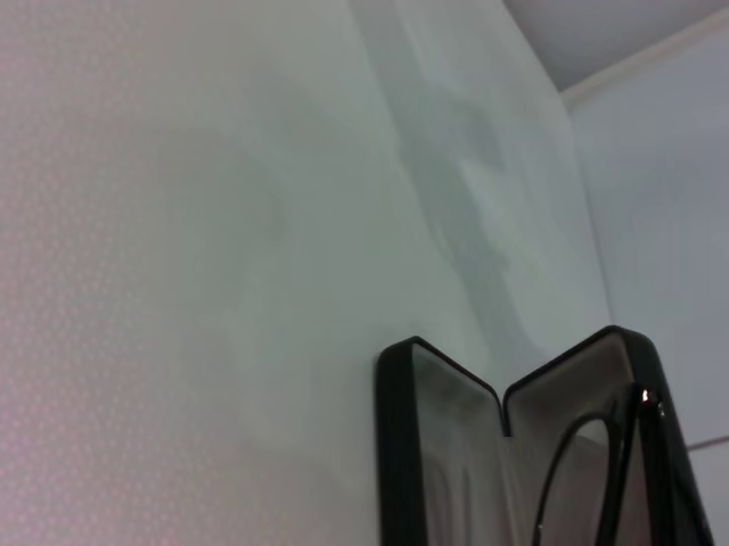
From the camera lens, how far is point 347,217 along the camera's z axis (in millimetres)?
217

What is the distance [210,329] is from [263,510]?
4.0 centimetres

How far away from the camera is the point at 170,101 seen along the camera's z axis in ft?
0.537

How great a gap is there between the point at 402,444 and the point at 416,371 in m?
0.026

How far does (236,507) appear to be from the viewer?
142 mm

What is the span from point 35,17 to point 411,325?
14.0 centimetres

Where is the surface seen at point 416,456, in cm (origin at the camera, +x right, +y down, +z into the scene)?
(1.2, 4.9, 18.7)

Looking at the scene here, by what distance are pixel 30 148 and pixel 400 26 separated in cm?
21.8

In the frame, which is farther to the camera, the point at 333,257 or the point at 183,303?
the point at 333,257

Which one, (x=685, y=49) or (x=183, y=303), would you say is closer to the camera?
(x=183, y=303)

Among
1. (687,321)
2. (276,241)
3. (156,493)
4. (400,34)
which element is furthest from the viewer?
(687,321)

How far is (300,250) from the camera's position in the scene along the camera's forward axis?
7.45 inches

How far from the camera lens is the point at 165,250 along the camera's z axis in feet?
0.485

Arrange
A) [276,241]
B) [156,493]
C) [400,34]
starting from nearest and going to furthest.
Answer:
[156,493], [276,241], [400,34]

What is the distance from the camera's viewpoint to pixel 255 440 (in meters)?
0.153

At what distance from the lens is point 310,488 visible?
0.536ft

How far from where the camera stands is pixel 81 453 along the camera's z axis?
0.118 m

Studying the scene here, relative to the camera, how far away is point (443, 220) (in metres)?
0.283

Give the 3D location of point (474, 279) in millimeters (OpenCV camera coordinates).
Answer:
(43, 2, 291)

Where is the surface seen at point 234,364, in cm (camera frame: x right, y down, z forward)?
(-3.1, 2.0, 15.4)

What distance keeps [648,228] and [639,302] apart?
0.070 m

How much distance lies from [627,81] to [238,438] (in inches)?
22.54

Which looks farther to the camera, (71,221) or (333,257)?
(333,257)
